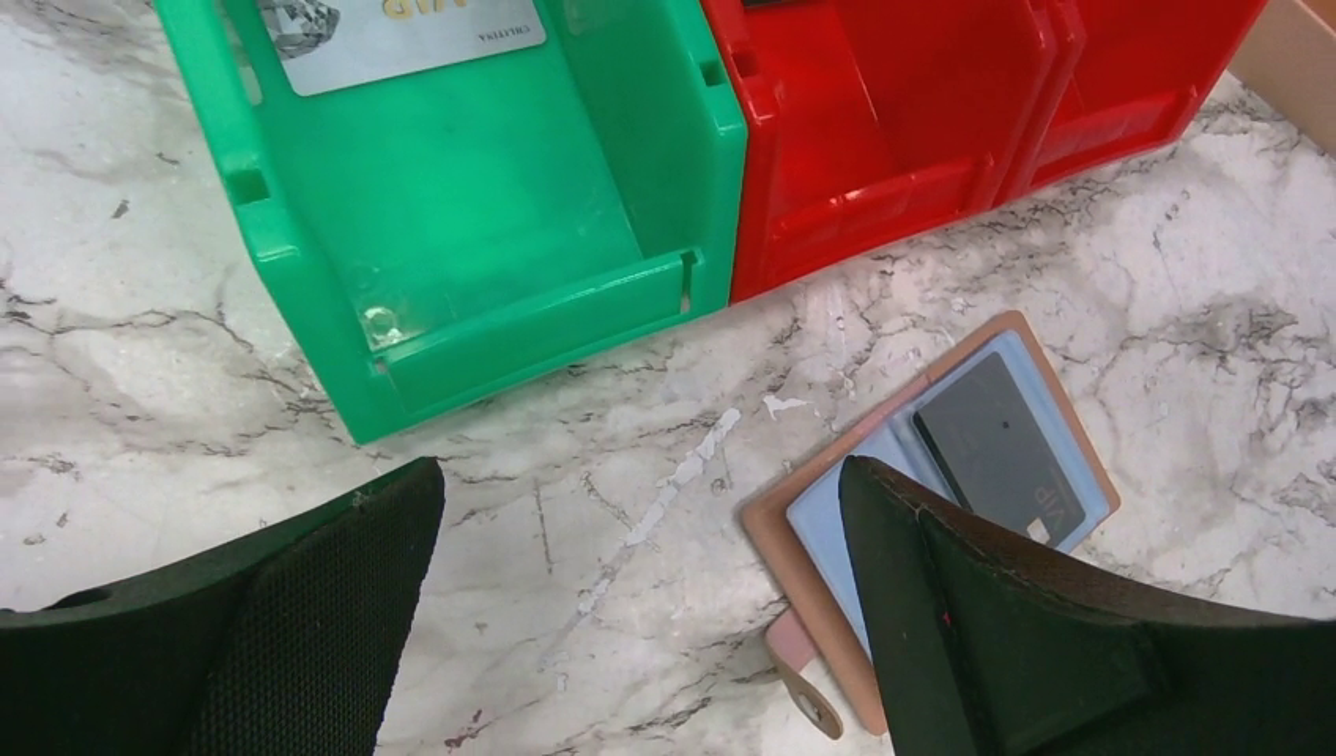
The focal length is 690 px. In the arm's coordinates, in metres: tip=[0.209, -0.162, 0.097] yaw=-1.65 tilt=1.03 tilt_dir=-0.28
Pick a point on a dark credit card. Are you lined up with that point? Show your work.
Dark credit card: at (976, 424)
Where the gripper would land if lowered vertically: (566, 471)
Error right in the image ≈ 0.167 m
Error up in the image ≈ 0.019 m
Image right, in the arm's axes = (cos(yaw), sin(yaw)) = (cos(-1.65), sin(-1.65)) = (-0.079, -0.997)
Image up, in the arm's axes = (-sin(yaw), cos(yaw)) = (0.997, -0.079)
Move = error right * image right + error up * image up = 0.167 * (-0.079, -0.997) + 0.019 * (0.997, -0.079) = (0.006, -0.168) m
Goal = tip + move = (0.209, -0.162) + (0.006, -0.168) = (0.215, -0.330) m
Length of the move = sqrt(0.006^2 + (-0.168)^2) = 0.168 m
Lined up (within 0.02 m)? 0.168 >= 0.02, so no
